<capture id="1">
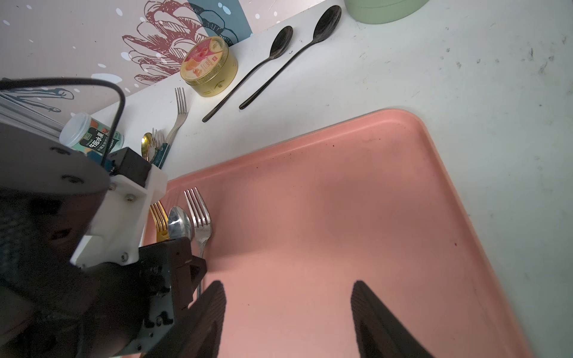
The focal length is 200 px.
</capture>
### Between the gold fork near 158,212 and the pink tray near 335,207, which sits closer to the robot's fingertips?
The pink tray.

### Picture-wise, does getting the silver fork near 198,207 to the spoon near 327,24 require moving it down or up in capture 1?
Up.

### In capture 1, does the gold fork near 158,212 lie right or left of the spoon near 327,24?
Left.

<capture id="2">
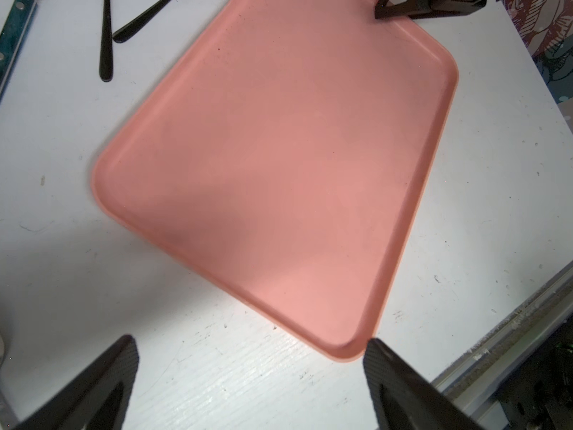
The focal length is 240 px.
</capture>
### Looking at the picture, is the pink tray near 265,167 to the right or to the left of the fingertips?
Right.

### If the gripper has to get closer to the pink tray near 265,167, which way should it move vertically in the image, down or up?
Up.

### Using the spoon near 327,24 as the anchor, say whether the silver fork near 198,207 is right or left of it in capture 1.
Left.

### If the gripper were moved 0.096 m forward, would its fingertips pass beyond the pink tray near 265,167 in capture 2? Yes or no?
No.

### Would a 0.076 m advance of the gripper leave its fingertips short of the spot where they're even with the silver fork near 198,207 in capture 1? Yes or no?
Yes.

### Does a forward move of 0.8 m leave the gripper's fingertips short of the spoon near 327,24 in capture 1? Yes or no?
No.

